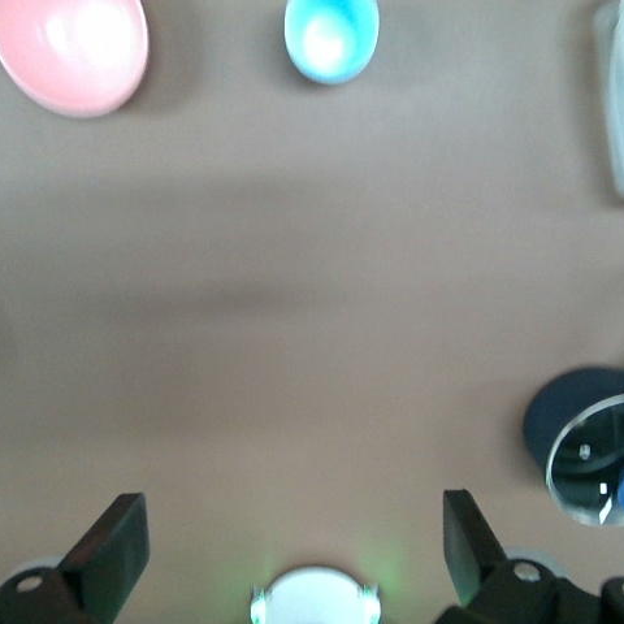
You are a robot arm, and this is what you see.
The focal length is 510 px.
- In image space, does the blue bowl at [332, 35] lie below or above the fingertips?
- above
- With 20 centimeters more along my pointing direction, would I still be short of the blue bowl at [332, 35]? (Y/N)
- Y
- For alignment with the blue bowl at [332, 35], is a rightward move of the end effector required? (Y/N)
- Y
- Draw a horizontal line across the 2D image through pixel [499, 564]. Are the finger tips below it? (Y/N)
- N
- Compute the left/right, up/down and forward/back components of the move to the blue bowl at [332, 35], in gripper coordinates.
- 1.5 centimeters right, 28.6 centimeters up, 34.5 centimeters forward
